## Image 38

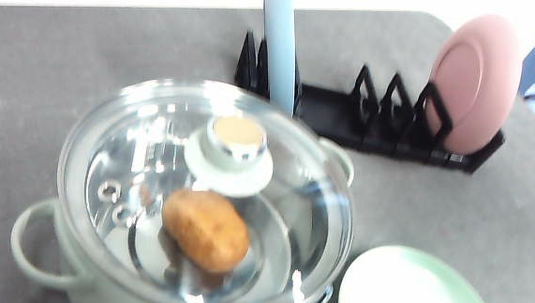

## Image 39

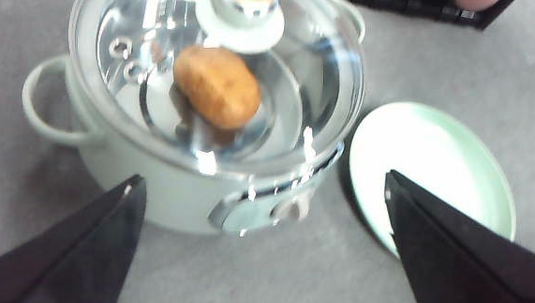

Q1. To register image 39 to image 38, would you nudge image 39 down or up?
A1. down

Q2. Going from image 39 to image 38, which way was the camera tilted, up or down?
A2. up

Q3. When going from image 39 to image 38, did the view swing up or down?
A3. up

